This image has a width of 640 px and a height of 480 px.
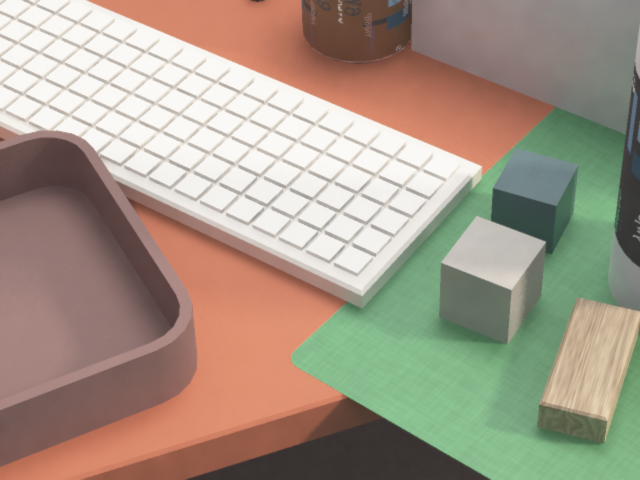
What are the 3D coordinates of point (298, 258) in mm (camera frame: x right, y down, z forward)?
(-12, 11, 1021)

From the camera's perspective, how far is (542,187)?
40.31 inches

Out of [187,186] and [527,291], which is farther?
[187,186]

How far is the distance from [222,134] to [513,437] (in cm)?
28.2

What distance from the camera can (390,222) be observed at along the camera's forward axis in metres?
1.04

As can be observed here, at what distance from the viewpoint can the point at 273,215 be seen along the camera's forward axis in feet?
3.42

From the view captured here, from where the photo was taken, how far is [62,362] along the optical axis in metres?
0.98

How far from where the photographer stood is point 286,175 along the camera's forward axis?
1068 mm

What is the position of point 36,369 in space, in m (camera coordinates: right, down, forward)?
(-0.154, 0.071, 0.979)

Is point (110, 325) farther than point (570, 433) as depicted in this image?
Yes

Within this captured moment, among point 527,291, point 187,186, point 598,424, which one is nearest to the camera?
point 598,424

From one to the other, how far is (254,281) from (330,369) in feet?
0.27

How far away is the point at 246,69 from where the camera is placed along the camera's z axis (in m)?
1.15

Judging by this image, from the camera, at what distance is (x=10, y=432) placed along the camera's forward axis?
921mm

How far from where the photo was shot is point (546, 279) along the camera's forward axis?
102.4cm

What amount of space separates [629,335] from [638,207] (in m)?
0.07

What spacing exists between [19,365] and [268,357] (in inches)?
5.35
